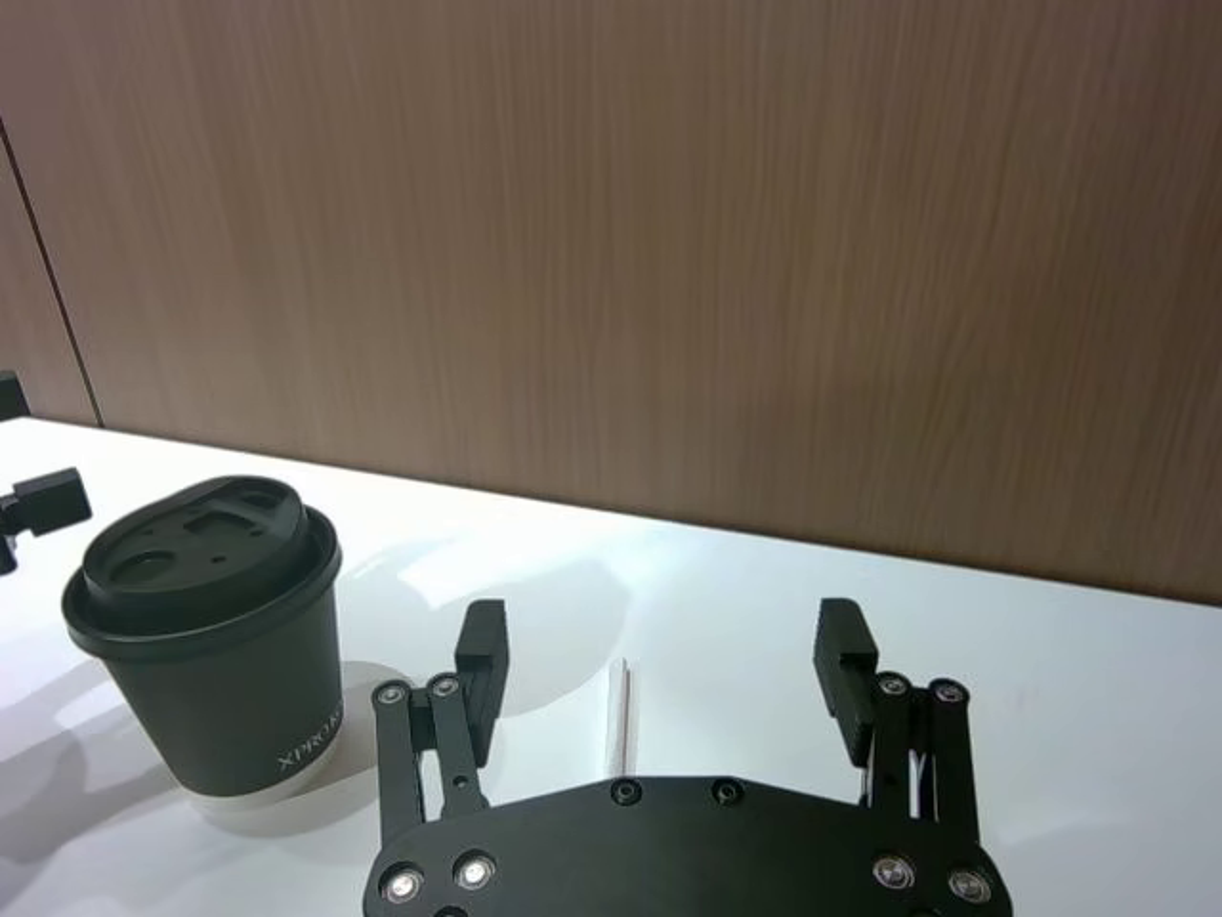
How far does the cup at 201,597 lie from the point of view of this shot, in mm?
About 233 millimeters.
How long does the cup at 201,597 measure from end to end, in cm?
About 11.4 centimeters.
